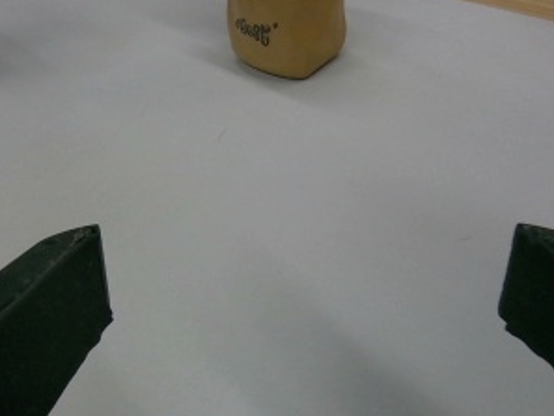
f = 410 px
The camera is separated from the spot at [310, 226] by 0.193 m.
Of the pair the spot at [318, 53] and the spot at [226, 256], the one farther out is the spot at [318, 53].
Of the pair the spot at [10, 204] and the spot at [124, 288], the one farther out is the spot at [10, 204].
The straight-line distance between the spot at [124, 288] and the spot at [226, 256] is 0.048 m.
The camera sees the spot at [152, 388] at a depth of 0.147 m.
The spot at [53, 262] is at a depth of 0.067 m.
